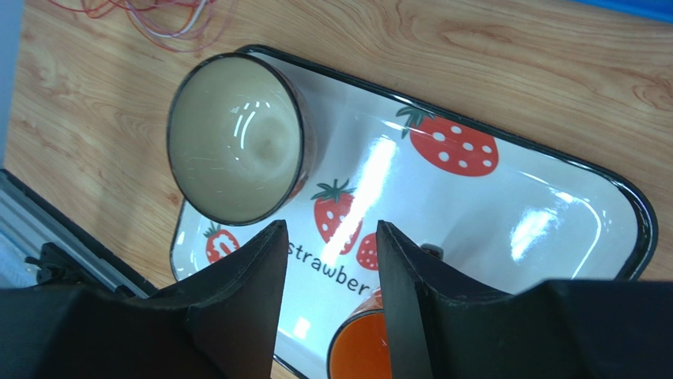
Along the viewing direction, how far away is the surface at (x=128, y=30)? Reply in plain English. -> The surface at (x=128, y=30) appears at a camera distance of 15.1 inches.
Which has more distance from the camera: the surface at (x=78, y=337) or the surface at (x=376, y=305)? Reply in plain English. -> Looking at the surface at (x=376, y=305) and the surface at (x=78, y=337), the one further back is the surface at (x=376, y=305).
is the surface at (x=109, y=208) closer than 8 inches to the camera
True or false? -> false
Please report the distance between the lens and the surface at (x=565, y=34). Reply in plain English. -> The z-distance from the camera to the surface at (x=565, y=34) is 8.7 inches.
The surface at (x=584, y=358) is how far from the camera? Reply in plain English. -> The distance from the camera to the surface at (x=584, y=358) is 1.2 inches.
